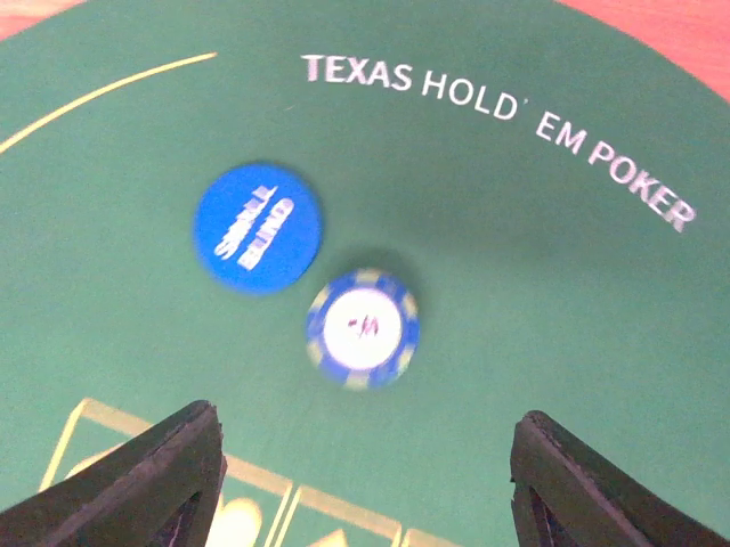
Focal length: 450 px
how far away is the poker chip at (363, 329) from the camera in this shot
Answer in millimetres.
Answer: 156 millimetres
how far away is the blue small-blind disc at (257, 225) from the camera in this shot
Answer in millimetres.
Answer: 165 millimetres
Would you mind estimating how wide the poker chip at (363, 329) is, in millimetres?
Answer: 40 millimetres
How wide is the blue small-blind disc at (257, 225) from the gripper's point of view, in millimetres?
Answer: 47 millimetres
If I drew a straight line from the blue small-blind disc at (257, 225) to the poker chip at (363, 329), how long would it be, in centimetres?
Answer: 5.5 centimetres
